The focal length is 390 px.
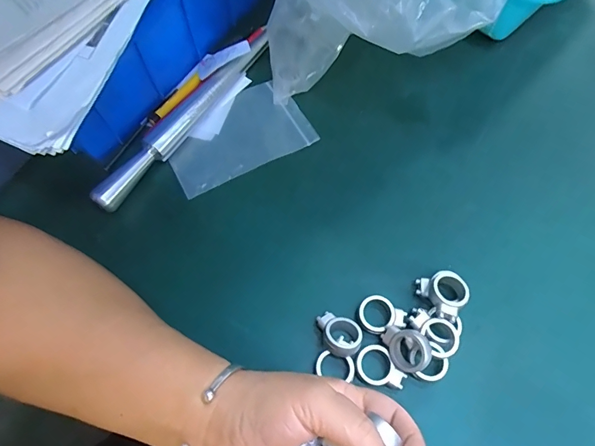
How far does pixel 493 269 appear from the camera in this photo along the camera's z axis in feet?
0.975

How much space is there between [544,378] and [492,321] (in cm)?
4.7

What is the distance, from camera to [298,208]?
0.318 m

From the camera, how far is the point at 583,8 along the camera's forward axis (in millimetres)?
411

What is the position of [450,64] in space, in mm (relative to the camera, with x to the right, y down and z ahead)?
(149, -154, 376)

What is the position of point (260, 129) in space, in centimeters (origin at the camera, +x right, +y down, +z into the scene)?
(-3.3, -8.2, 34.0)

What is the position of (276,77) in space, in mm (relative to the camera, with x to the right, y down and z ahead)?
(-19, -132, 353)

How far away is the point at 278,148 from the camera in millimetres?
338

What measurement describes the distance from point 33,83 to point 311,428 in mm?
267

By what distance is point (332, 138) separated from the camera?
343mm

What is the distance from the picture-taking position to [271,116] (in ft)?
1.132

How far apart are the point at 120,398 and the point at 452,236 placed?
0.256m

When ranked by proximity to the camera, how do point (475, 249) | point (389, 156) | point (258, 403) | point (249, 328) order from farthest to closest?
point (389, 156)
point (475, 249)
point (249, 328)
point (258, 403)

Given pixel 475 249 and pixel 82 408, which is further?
pixel 475 249

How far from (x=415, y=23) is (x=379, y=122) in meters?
0.101

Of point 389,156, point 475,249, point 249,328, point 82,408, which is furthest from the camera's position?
point 389,156

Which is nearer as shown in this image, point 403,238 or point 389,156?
point 403,238

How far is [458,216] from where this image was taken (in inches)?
12.44

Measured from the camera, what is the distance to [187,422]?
0.690ft

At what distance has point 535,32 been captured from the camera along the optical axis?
0.395m

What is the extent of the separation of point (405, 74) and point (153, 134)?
236 mm

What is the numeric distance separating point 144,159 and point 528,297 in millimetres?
316

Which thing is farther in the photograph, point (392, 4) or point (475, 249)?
point (475, 249)
